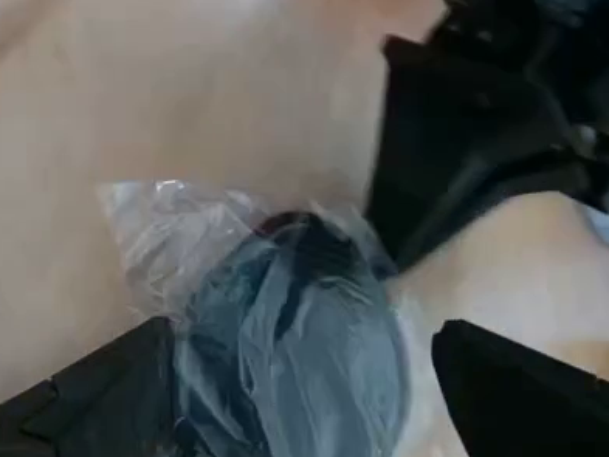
How far is the spot at (321, 191) from me, looking through this camera?
=> 0.152 m.
Work out how far the spot at (268, 419) is from the spot at (10, 90).
=> 0.083 m.
Depth reading at the spot at (239, 195)?
=> 0.126 m.
distance from camera to the spot at (10, 90)?
=> 0.089 m.
Is the spot at (522, 305) set back farther from the camera than the spot at (268, 419)?
=> Yes.
What's the distance from my viewpoint to the spot at (324, 70)?
=> 0.174 m.
how far is the spot at (324, 70) from the spot at (321, 191) in real life
=> 0.047 m.
Could you estimate how far the spot at (213, 335) is from the camera?
=> 0.106 m.
